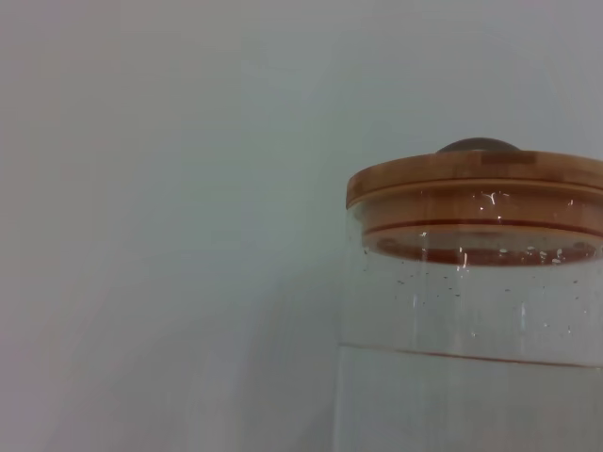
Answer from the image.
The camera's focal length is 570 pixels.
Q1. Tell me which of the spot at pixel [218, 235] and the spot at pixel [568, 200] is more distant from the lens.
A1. the spot at pixel [218, 235]

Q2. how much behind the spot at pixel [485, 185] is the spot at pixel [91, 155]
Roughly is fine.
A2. 0.16 meters

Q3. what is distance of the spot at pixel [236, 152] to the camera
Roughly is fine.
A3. 0.43 meters

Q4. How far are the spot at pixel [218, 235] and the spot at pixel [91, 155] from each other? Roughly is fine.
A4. 0.11 meters

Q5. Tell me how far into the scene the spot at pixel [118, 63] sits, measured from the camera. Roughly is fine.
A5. 0.43 meters

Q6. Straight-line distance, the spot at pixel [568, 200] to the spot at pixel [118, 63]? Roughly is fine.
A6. 0.33 meters

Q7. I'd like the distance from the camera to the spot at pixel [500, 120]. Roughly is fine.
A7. 0.46 meters

